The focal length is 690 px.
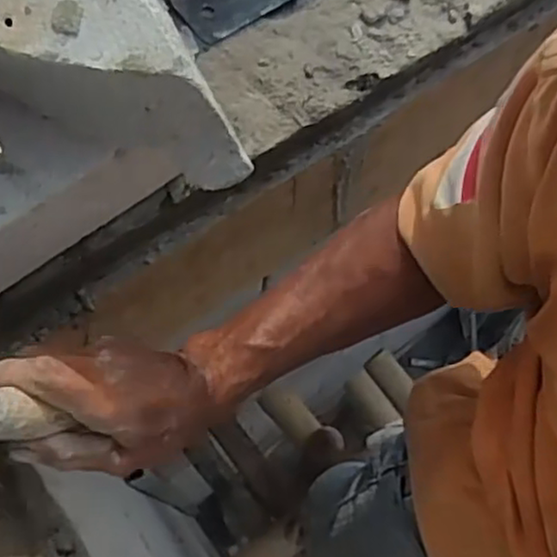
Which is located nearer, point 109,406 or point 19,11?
point 19,11

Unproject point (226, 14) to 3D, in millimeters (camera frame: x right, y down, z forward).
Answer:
(-43, -222, 556)

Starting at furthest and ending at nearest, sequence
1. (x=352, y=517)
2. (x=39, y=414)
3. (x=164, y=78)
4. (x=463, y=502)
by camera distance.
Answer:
(x=352, y=517)
(x=463, y=502)
(x=39, y=414)
(x=164, y=78)

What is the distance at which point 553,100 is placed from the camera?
256 millimetres

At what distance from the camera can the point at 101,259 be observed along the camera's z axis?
1.636 feet

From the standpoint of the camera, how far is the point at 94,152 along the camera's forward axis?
15.87 inches

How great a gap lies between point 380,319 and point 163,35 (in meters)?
0.245

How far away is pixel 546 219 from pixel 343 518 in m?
0.552

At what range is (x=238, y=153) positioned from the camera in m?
0.357

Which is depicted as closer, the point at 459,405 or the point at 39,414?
the point at 39,414

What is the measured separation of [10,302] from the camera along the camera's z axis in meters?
0.468

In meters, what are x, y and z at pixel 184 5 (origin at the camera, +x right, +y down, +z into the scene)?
(-0.078, -0.228, 0.552)

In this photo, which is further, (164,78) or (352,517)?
(352,517)

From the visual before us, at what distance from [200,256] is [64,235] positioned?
143 mm

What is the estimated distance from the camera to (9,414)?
1.211 ft

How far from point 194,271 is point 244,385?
16.8 centimetres

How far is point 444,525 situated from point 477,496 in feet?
0.105

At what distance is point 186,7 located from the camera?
552 millimetres

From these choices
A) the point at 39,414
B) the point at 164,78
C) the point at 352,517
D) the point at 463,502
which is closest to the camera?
the point at 164,78

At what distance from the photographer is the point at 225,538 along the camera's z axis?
140.6cm

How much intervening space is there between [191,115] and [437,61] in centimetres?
33.1

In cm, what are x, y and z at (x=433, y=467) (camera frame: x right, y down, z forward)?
(11.3, 13.6, 52.4)

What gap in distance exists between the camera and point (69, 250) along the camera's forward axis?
0.468 m
